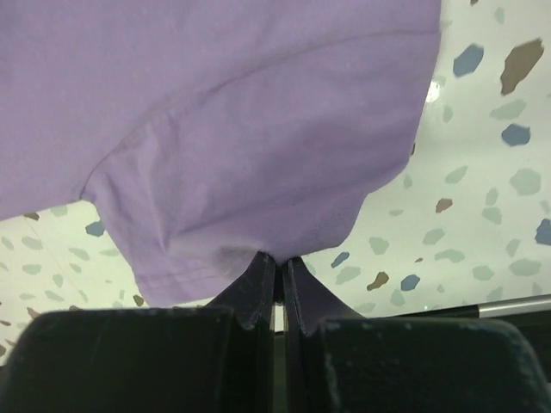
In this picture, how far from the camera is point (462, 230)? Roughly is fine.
About 21 centimetres.
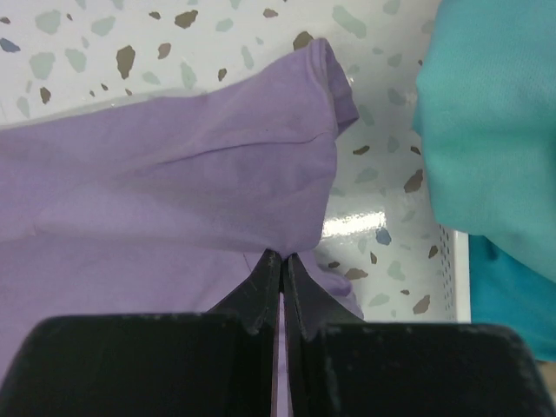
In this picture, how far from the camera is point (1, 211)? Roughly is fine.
About 29 centimetres.
